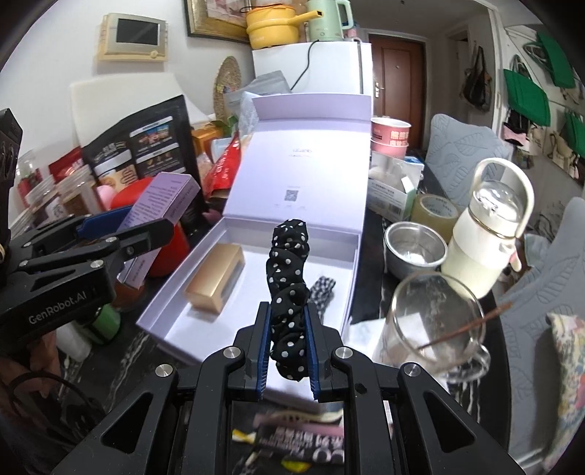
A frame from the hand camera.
Of the steel bowl seen at <415, 250> and the black polka-dot scrunchie seen at <289, 278>, the camera is closer to the black polka-dot scrunchie.
Width-wise, the gold case seen at <216, 278> comes in at six centimetres.
Between the white fridge seen at <329, 73> and the gold case seen at <216, 278>, the object deeper in the scene is the white fridge.
Checking the brown door seen at <397, 73> against the dark marbled tabletop seen at <121, 351>, the one with less depth is the dark marbled tabletop.
